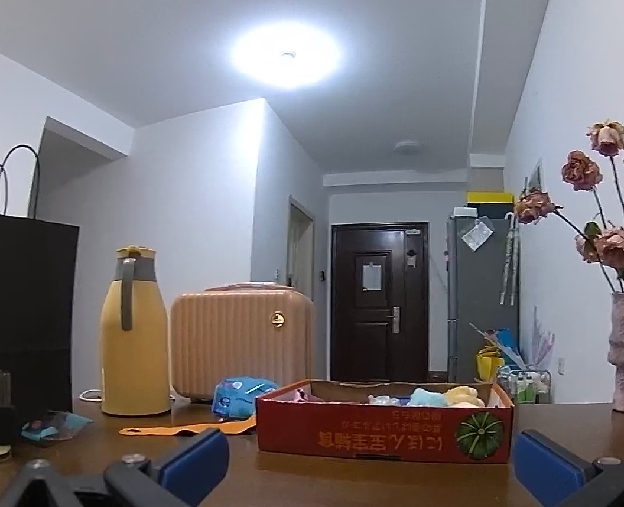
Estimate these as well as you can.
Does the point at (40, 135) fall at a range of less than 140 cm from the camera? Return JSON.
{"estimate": false}
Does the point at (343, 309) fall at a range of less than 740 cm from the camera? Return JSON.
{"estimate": true}
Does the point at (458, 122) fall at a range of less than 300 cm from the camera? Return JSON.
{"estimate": false}
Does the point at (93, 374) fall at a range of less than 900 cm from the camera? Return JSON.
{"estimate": true}
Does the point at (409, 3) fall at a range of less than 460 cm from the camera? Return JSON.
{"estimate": true}
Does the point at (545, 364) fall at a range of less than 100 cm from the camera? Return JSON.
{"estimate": false}
